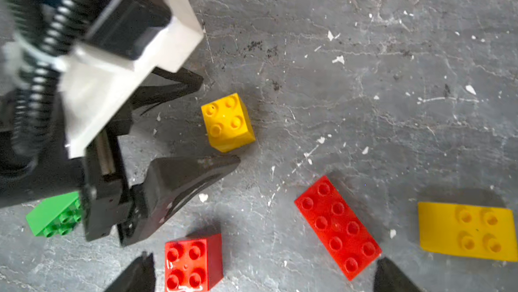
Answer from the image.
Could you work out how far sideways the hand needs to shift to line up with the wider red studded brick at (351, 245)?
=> Right: 2.4 in.
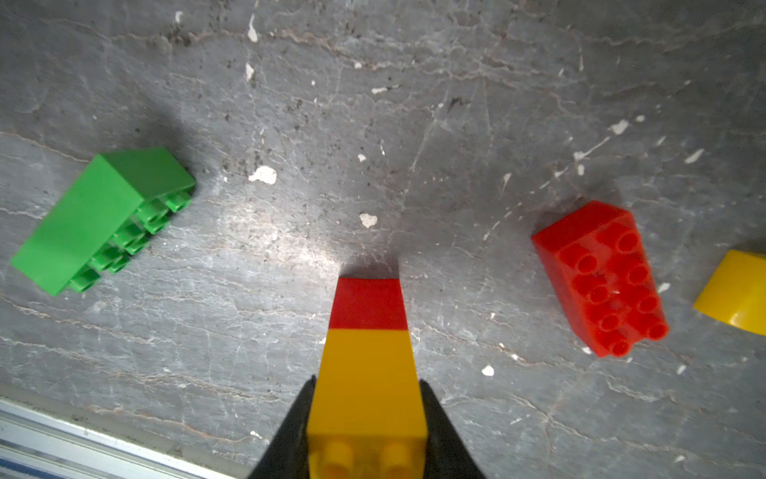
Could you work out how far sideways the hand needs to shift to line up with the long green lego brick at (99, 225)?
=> Left: 3.6 in.
